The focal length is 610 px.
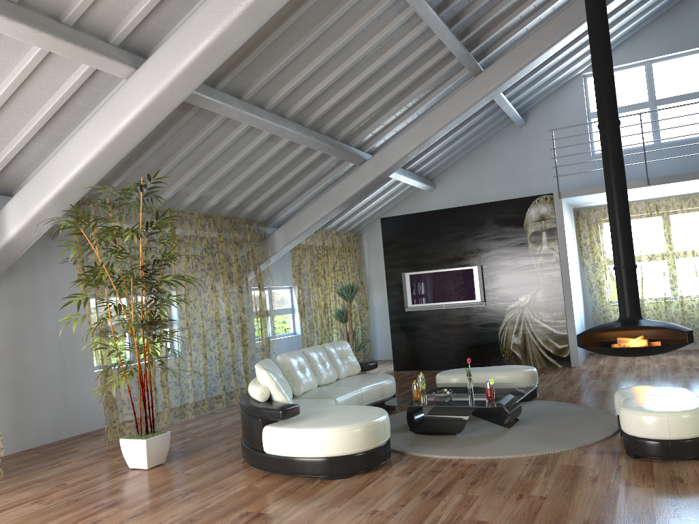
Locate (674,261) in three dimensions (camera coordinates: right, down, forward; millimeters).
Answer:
(7634, -8, 14238)

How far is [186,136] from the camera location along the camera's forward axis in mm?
6441

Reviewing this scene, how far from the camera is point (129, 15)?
4621mm

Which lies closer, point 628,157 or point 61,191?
point 61,191

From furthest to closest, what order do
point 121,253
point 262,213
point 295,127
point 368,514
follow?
point 262,213 → point 295,127 → point 121,253 → point 368,514

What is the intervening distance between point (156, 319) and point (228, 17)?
268 centimetres

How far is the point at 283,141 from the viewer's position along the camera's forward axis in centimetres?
753

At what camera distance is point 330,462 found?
4346 mm

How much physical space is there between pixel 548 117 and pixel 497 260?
3114 millimetres

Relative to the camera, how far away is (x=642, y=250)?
1476 centimetres

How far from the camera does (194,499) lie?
4.17 m

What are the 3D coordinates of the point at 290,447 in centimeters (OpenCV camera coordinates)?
(-43, 136, 444)

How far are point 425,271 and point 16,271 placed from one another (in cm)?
592

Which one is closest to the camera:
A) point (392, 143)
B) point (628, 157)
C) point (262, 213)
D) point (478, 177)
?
point (392, 143)

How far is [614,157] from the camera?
6740 mm

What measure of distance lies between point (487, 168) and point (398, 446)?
7.29m

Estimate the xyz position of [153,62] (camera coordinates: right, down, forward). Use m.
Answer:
(-1.53, -1.55, 4.71)

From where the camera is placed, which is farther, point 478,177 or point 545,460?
point 478,177

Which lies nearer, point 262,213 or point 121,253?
point 121,253

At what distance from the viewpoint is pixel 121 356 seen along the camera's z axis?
10.2m

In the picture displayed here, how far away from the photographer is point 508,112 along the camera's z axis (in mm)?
9929

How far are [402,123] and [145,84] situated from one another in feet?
15.3

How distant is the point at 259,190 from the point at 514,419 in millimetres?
4757
